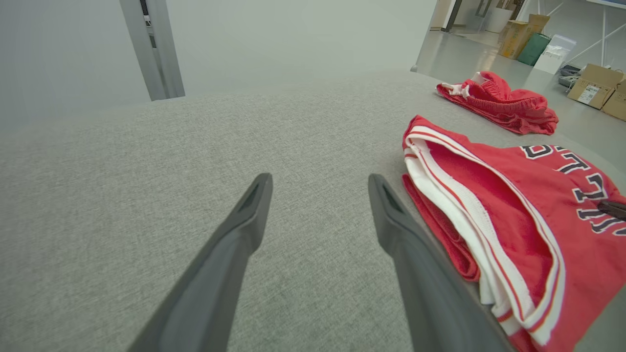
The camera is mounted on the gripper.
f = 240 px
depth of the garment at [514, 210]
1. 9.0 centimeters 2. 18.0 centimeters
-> 2.
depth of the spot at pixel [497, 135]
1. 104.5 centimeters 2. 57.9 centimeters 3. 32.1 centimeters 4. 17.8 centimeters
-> 3.
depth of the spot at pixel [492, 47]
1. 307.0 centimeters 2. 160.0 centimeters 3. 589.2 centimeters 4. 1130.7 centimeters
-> 1.
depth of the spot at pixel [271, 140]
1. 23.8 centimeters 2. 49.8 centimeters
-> 1.
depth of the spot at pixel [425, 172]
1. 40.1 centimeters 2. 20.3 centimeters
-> 2.
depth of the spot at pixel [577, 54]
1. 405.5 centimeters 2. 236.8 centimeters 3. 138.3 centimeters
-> 2.
